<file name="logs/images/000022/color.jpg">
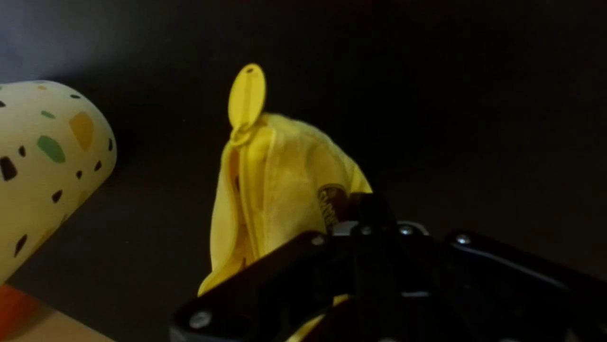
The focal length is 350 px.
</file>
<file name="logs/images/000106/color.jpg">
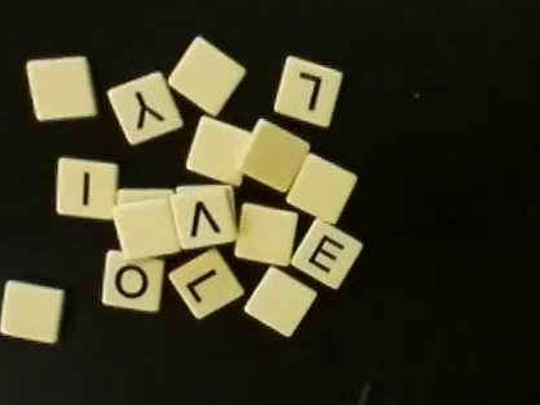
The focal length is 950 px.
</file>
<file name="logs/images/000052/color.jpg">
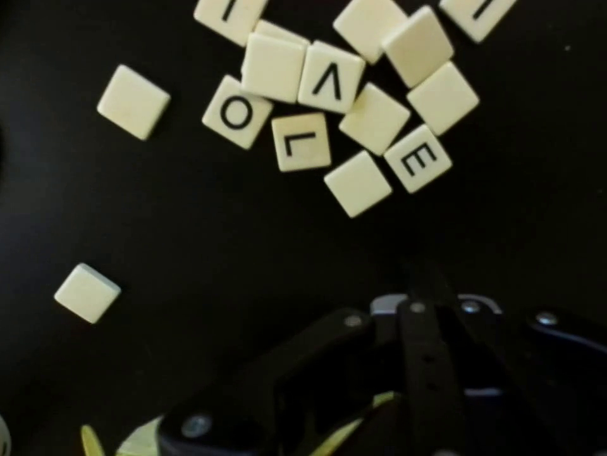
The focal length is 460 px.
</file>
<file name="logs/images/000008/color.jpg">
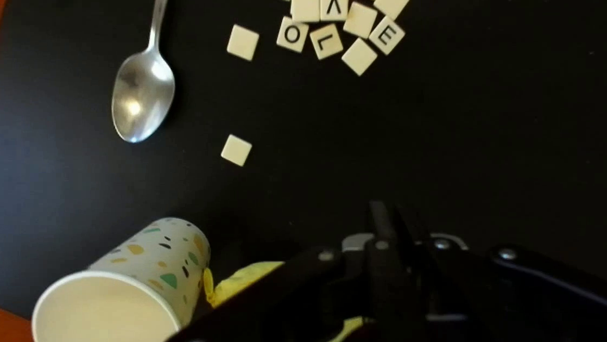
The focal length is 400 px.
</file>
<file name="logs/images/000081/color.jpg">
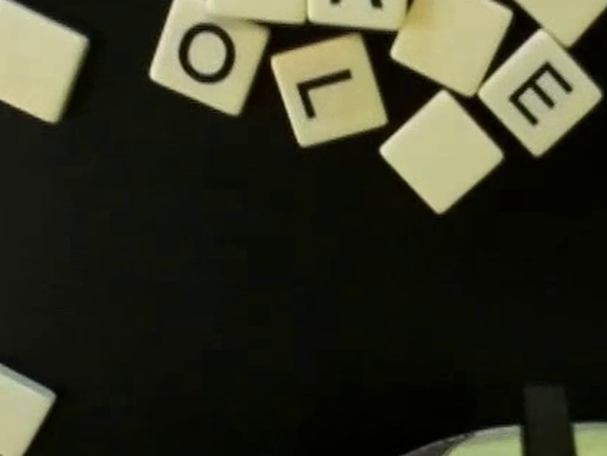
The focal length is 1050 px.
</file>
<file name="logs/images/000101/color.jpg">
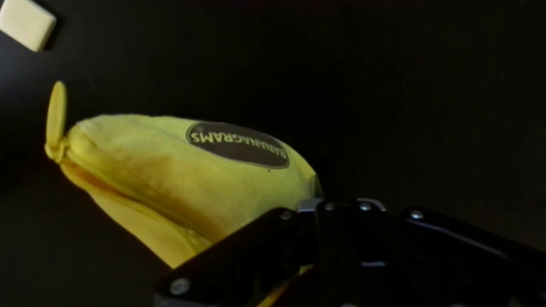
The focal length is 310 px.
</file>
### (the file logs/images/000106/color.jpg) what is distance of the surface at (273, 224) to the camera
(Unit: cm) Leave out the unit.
33.4

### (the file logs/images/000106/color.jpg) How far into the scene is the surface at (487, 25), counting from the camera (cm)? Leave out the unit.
31.7

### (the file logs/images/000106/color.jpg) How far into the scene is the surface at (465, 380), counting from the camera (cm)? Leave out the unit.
33.3

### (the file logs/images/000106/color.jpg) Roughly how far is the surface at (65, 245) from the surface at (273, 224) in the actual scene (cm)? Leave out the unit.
7.0

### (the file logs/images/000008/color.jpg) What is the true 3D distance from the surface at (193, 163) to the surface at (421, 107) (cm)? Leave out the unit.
18.2

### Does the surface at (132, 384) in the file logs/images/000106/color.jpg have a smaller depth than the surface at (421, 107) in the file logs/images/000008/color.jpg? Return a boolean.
false

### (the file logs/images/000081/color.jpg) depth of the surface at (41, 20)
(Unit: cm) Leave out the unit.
22.2

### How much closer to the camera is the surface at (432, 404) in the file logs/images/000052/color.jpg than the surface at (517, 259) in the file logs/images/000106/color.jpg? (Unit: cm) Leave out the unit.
24.4

